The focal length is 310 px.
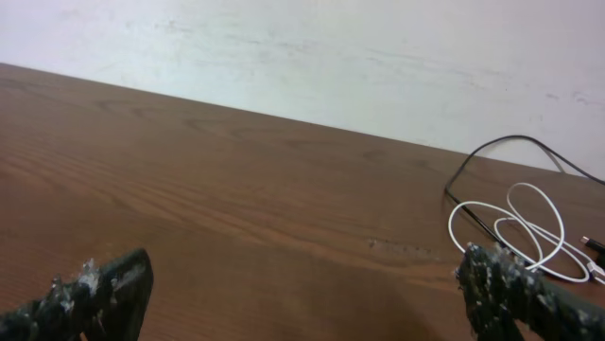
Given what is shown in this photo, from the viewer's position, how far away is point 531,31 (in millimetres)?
475

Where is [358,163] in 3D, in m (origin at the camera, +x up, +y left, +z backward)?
(0.009, -0.098, -0.509)

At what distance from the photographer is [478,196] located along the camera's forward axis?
45.9cm

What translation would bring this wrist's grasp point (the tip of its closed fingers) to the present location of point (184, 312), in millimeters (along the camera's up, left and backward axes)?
(-87, 97, -165)

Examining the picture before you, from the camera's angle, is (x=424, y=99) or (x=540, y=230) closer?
(x=540, y=230)

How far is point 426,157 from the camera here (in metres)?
0.552

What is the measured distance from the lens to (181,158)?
1.522 ft

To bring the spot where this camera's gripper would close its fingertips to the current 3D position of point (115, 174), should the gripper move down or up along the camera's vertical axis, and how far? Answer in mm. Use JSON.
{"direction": "up", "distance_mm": 27}

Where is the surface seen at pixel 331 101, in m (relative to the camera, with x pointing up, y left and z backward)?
(0.131, -0.062, -0.602)

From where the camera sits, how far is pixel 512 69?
505 millimetres

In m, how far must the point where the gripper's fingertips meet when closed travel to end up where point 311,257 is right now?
0.238

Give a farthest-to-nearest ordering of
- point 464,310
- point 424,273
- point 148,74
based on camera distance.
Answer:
1. point 148,74
2. point 424,273
3. point 464,310

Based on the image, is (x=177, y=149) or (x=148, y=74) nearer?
(x=177, y=149)

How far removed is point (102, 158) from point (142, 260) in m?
0.425

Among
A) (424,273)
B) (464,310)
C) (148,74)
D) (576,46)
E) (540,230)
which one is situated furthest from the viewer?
(148,74)

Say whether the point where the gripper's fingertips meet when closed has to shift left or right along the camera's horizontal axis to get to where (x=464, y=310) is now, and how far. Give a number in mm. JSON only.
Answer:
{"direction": "right", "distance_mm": 157}

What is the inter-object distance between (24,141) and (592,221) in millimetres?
844

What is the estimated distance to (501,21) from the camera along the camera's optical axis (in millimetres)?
478

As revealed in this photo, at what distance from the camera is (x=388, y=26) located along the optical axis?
0.518 meters

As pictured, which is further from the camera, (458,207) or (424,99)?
(424,99)

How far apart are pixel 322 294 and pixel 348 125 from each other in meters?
0.393

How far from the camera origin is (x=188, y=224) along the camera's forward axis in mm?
348

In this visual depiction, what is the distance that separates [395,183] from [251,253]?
25.4 centimetres

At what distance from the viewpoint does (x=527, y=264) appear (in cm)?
34.7

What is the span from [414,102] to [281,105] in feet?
0.845

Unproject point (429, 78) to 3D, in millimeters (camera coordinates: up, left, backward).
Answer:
(161, -230, -541)

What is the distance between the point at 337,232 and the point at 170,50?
0.515 meters
